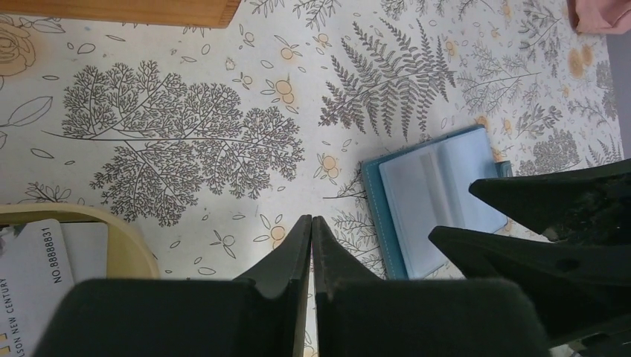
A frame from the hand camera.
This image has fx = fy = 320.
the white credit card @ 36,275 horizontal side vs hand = Left
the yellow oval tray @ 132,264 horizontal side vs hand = Left
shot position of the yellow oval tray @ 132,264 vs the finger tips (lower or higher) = Lower
